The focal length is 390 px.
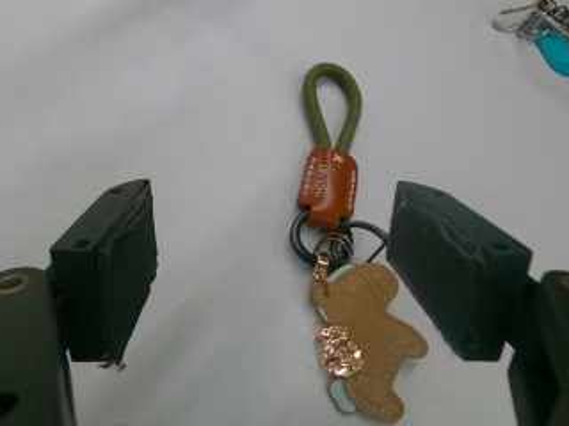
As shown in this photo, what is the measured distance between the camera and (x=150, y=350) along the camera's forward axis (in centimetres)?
13.7

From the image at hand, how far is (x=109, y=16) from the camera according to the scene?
8.26 inches

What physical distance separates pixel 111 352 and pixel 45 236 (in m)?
0.098

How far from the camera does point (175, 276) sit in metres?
0.152

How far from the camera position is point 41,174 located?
158 mm

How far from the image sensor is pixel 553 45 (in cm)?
28.2

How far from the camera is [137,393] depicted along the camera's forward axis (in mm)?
130

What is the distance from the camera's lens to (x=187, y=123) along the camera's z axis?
0.188m

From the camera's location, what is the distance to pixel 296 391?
0.144 m

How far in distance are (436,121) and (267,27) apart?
0.114 meters

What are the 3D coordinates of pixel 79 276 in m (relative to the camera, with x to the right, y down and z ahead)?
(-0.038, 0.012, 0.068)

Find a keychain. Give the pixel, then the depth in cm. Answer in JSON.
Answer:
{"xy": [335, 258], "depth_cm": 16.3}

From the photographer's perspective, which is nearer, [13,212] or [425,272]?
[425,272]

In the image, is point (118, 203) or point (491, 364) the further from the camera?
point (491, 364)

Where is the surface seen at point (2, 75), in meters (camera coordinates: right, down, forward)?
(-0.139, -0.068, 0.177)

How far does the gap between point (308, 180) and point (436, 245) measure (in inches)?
3.60

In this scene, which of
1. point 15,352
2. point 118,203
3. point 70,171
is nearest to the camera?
point 15,352

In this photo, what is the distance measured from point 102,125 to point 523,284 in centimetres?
17.4
